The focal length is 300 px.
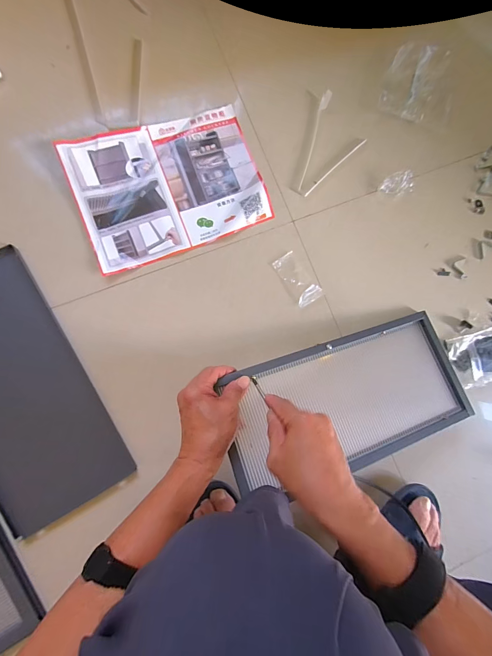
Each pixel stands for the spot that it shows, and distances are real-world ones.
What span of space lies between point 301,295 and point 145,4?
540mm

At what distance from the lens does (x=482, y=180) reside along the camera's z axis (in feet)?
1.741

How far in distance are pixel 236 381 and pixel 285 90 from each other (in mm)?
489

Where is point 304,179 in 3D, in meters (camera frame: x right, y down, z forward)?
(0.096, -0.243, 0.494)

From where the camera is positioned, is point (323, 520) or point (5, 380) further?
point (5, 380)

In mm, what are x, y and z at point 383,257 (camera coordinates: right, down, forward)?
(230, -118, 503)

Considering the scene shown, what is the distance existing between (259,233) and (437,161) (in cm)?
34.2

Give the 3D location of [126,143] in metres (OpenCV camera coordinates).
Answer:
(-0.184, -0.285, 0.464)

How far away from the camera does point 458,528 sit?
18.96 inches

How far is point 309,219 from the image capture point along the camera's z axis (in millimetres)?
491

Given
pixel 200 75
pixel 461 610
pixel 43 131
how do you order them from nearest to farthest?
1. pixel 461 610
2. pixel 43 131
3. pixel 200 75

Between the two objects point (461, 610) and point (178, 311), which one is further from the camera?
point (178, 311)

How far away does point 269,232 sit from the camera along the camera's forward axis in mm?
481

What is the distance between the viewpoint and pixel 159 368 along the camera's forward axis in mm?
459

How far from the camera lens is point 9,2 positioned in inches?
18.51

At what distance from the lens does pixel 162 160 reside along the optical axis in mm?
473

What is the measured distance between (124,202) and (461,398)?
592mm

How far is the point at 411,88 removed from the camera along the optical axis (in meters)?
0.499

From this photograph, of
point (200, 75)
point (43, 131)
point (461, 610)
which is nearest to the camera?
point (461, 610)

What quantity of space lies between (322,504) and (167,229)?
0.411 m

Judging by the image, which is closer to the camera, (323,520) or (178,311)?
(323,520)

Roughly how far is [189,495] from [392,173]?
0.562 metres

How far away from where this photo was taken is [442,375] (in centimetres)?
46.5
